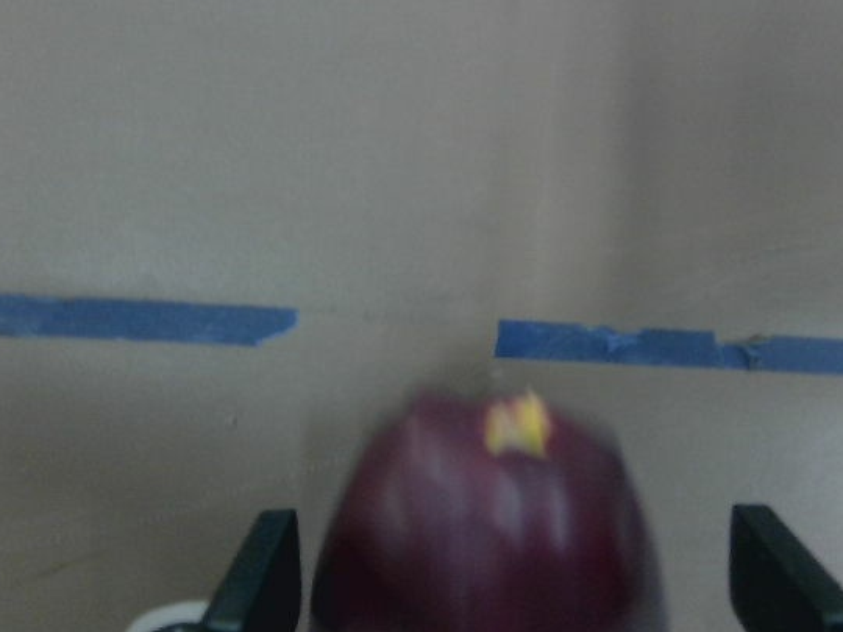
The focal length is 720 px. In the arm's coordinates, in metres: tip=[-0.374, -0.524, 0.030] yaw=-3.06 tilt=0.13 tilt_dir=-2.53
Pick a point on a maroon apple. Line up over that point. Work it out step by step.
Maroon apple: pixel (489, 520)
Where the gripper would land: (504, 513)
Offset right in the picture: about -0.004 m
Offset up in the picture: about -0.002 m
Picture right, in the arm's axes = (cos(yaw), sin(yaw)) = (cos(-3.06), sin(-3.06)) = (-0.997, -0.082)
Picture up, in the arm's axes = (-sin(yaw), cos(yaw)) = (0.082, -0.997)
Move = offset right * picture right + offset up * picture up = -0.004 * (-0.997, -0.082) + (-0.002) * (0.082, -0.997) = (0.004, 0.002) m
Target = tip + move = (-0.374, -0.524) + (0.004, 0.002) = (-0.370, -0.522) m
Length of the move = sqrt(0.004^2 + 0.002^2) = 0.004 m
Lined up before the move (within 0.02 m)? 0.004 < 0.02, so yes
